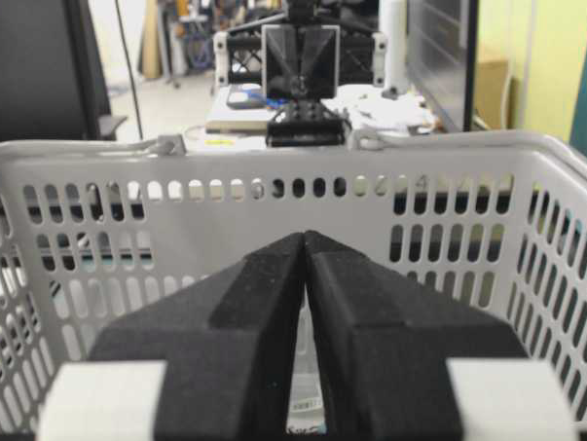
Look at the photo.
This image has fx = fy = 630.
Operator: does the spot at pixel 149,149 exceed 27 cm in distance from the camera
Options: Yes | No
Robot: Yes
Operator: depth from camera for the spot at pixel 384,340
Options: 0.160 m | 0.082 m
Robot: 0.082 m
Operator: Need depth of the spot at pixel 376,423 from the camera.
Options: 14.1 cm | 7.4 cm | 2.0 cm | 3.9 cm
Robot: 7.4 cm
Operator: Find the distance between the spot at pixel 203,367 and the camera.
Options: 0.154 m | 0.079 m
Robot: 0.079 m
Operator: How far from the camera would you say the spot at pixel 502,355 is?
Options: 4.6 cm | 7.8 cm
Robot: 7.8 cm
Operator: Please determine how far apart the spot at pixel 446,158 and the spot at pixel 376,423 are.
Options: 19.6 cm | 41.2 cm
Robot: 41.2 cm
